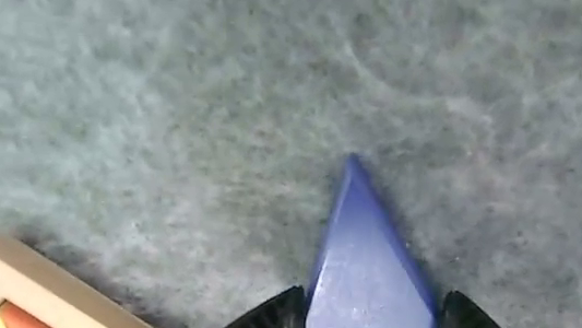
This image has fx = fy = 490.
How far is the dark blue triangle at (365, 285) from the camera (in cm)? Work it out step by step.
Physical size ≈ 3.0 cm
Opposite edges: (314, 271), (435, 306)
Size in the image = sqrt((435 - 314)^2 + (306 - 271)^2) = 126 px
Depth = focal length * physical size / size in the image = 490 * 3.0 / 126 = 11.7 cm
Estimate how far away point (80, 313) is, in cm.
12.2
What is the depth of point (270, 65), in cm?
10.4
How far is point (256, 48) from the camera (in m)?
0.10
